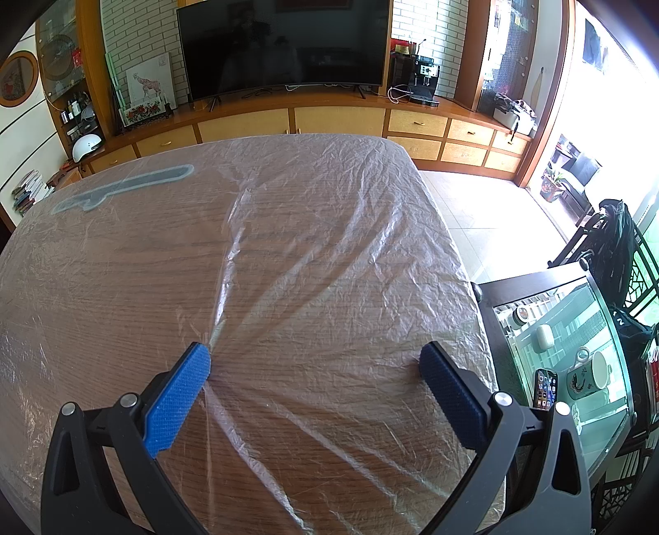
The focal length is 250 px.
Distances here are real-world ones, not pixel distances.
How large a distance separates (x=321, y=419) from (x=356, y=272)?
0.087 metres

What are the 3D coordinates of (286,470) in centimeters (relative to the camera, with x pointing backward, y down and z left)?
(-8.9, 8.5, 1.4)

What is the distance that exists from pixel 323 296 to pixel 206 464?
11.0cm

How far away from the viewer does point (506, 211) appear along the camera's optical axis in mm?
1441

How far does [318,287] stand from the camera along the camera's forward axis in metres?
0.147

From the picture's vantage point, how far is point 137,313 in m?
0.133

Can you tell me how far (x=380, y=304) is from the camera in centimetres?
14.1

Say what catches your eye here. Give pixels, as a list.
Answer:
- thin clear crinkled plastic sheet [313, 255]

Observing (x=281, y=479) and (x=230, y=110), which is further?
(x=230, y=110)

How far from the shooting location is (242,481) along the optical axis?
0.084 m

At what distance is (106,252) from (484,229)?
1.701 m

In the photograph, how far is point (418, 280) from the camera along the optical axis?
0.492 feet

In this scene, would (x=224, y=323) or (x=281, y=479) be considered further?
(x=224, y=323)

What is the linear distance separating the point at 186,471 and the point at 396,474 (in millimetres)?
98

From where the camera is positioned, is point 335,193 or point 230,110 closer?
point 335,193

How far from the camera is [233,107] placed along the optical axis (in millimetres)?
1198

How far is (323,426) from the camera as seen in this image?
10.2 centimetres

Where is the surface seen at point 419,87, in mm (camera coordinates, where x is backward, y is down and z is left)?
(-1236, -1259, -669)
